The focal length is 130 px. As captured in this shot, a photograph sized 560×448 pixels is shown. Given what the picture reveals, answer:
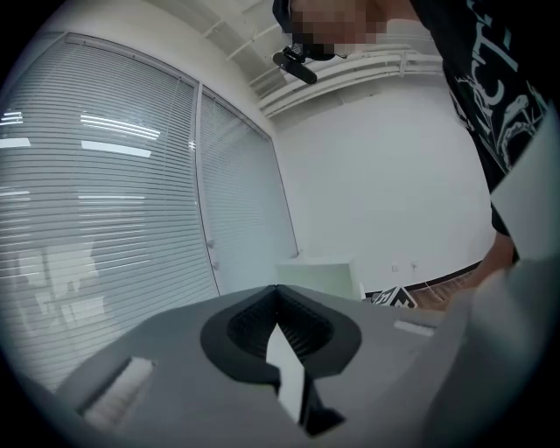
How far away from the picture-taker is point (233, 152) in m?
1.026

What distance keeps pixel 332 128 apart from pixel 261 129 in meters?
1.126

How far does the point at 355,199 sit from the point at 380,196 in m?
0.332

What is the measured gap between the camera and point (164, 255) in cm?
43.5

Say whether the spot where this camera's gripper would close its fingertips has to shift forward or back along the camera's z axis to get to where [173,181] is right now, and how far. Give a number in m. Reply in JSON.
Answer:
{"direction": "forward", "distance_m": 0.414}

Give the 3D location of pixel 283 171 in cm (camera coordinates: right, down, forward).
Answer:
(3.5, -83.7, 205.2)

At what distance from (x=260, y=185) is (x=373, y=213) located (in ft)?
4.747

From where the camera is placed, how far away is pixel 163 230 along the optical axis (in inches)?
17.69

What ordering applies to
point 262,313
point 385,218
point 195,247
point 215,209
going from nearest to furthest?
point 262,313 < point 195,247 < point 215,209 < point 385,218

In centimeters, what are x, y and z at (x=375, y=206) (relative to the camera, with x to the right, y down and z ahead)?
(123.5, -21.7, 149.6)

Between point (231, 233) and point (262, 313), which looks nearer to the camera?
point (262, 313)

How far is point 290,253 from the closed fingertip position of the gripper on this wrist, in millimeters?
1449

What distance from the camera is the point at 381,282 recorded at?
4.667 ft

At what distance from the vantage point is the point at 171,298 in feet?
1.313

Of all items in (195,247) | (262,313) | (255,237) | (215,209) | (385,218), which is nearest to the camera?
(262,313)

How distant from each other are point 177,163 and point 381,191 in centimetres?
207.1

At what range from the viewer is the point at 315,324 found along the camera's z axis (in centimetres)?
6.2

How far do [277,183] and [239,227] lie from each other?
3.454 feet

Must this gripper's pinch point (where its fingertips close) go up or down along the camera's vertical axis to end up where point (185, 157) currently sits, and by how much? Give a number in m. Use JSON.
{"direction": "up", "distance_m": 0.417}

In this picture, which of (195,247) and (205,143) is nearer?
(195,247)

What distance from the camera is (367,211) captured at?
154.0 centimetres

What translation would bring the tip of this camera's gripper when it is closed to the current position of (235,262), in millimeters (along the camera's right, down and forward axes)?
(-289, 188, 672)

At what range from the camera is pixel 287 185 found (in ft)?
6.489

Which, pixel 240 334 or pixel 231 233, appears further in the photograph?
pixel 231 233

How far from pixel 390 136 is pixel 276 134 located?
190.1cm

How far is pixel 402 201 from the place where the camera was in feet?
4.379

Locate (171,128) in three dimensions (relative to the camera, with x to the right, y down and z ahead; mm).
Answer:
(-615, -540, 518)
